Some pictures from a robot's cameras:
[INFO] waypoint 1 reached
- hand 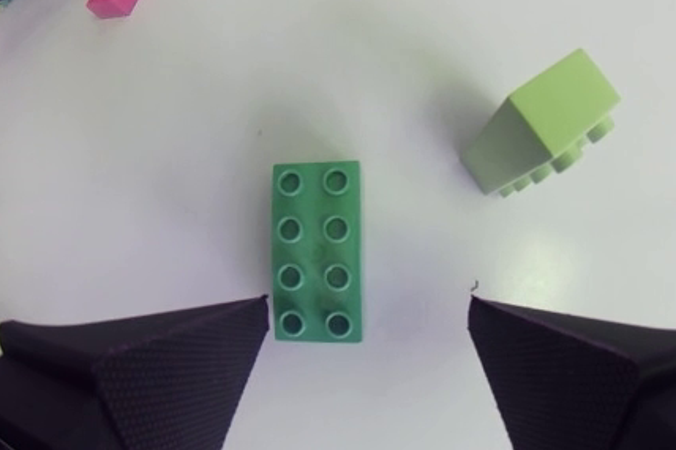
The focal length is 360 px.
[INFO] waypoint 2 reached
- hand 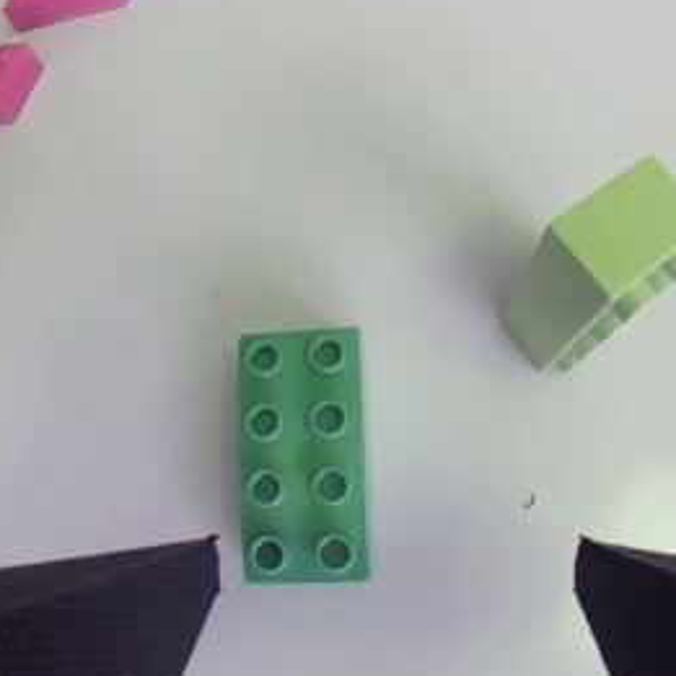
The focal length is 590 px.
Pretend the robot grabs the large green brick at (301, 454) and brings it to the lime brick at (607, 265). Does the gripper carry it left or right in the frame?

right

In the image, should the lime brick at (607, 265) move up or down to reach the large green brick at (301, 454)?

down

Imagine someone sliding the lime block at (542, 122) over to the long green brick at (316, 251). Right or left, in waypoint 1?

left

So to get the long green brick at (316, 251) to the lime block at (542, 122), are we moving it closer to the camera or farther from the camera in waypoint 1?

closer

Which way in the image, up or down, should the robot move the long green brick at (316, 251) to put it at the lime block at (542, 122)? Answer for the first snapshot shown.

up

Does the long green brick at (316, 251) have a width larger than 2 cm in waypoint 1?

yes

